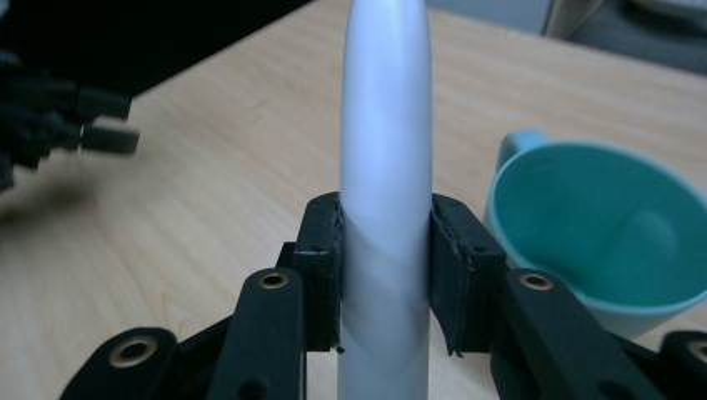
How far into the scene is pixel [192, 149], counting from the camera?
The distance between the lens and pixel [192, 149] is 38.3 centimeters.
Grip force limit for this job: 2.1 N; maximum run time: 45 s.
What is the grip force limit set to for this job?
2.1 N
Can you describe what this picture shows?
A black gripper holds a smooth white rod-like object above a light wood-grain table, with a teal cup to the right and part of another dark mechanical device to the left.
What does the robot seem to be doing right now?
Gripping a white rod-like object
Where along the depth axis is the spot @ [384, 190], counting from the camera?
Seen from the camera, the spot @ [384, 190] lies at a depth of 8.7 centimeters.
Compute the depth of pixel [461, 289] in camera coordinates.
Pixel [461, 289] sits 7.4 centimeters from the camera.
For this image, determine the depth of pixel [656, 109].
Pixel [656, 109] lies at roughly 33.1 centimeters from the camera.
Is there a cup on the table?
Yes, a teal one
